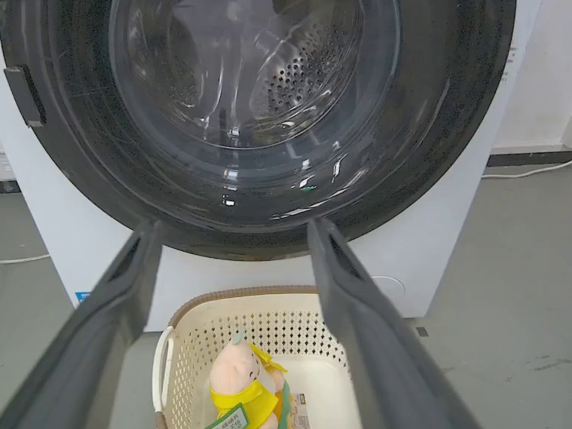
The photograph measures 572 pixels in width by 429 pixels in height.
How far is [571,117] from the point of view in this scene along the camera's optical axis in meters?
1.107

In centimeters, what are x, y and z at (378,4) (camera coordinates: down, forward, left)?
(-22.0, 38.8, -9.6)

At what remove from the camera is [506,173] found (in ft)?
3.759

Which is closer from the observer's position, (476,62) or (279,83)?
(476,62)

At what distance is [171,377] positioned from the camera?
46.7cm

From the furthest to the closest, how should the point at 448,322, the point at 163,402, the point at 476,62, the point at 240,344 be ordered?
the point at 448,322 → the point at 240,344 → the point at 163,402 → the point at 476,62

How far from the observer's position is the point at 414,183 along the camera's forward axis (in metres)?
0.444

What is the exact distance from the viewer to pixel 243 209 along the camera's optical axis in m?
0.454

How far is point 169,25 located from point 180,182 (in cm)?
17.7

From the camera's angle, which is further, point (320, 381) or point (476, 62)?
point (320, 381)

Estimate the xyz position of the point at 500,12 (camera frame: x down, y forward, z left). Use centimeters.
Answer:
(-18.3, 34.3, -19.3)

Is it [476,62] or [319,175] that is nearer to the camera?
[476,62]

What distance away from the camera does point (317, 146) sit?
48.2 centimetres

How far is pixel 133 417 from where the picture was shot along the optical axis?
54.7 centimetres

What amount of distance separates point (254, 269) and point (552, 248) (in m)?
0.734

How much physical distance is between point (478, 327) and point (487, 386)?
0.118m

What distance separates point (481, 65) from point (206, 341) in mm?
511

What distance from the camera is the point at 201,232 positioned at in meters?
0.451

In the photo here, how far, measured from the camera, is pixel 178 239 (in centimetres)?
45.8

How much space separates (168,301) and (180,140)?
0.901ft

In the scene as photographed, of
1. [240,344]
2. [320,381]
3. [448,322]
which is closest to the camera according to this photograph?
[240,344]

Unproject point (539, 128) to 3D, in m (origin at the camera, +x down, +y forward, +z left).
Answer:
(-0.247, 1.116, -0.724)

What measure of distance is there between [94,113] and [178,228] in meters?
0.164
